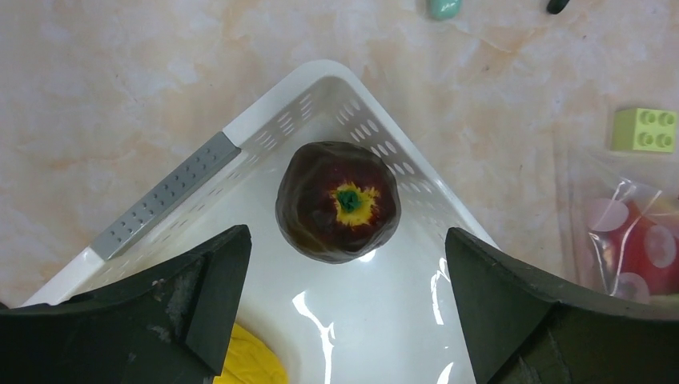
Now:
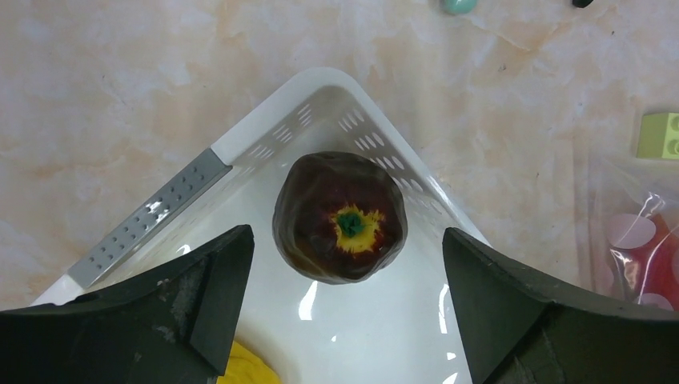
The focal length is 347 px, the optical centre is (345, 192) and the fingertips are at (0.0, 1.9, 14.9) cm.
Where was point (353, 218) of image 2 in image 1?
[351, 195]
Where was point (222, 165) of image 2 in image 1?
[232, 146]
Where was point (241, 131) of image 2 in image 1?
[248, 117]
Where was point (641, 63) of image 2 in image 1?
[611, 64]
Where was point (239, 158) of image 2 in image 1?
[247, 141]
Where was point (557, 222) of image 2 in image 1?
[541, 211]
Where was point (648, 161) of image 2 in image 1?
[621, 153]
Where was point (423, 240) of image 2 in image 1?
[415, 227]
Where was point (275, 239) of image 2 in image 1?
[279, 220]
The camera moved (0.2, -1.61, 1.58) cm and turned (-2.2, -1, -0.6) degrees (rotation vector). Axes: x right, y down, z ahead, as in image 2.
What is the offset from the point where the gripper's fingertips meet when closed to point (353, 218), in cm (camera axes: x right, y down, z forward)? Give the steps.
Same point in image 1: (351, 195)
Lens distortion: small
With the camera's turn undone = (351, 195) rotated by (2.2, 1, 0.6) degrees = (357, 182)
Disparity in y = 182 - 218 = -36 px
Pixels from centre = 182 - 192 = -10 px
Depth = (focal length * move down - pixels from centre * move ahead) / disparity = (347 * (-1.61) - (-10) * 1.58) / (-36) = (-558.67 - (-15.8)) / (-36) = -542.87 / (-36) = 15.1 cm
Right of the camera = (x - centre x) * depth / focal length = (353 - 345) * 15.1 / 347 = 0.3 cm
Down from the camera = (y - centre y) * depth / focal length = (218 - 192) * 15.1 / 347 = 1.1 cm
Offset = (right, down, depth) - fingertips = (0.3, 1.1, 15.1) - (0.0, 1.9, 14.9) = (0.3, -0.8, 0.2) cm
If I closed now, would that point be between the fingertips? maybe
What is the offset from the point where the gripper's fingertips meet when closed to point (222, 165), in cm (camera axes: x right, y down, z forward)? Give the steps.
Same point in image 1: (232, 146)
Lens distortion: small
With the camera's turn undone = (232, 146) rotated by (2.2, 1, 0.6) degrees = (239, 132)
Disparity in y = 132 - 165 = -33 px
Pixels from centre = 132 - 192 = -60 px
Depth = (focal length * move down - pixels from centre * move ahead) / disparity = (347 * (-1.61) - (-60) * 1.58) / (-33) = (-558.67 - (-94.8)) / (-33) = -463.87 / (-33) = 14.1 cm
Right of the camera = (x - centre x) * depth / focal length = (222 - 345) * 14.1 / 347 = -5.0 cm
Down from the camera = (y - centre y) * depth / focal length = (165 - 192) * 14.1 / 347 = -1.1 cm
Offset = (right, down, depth) - fingertips = (-5.0, -1.1, 14.1) - (0.0, 1.9, 14.9) = (-5.0, -3.0, -0.8) cm
If I closed now, would that point be between the fingertips? no
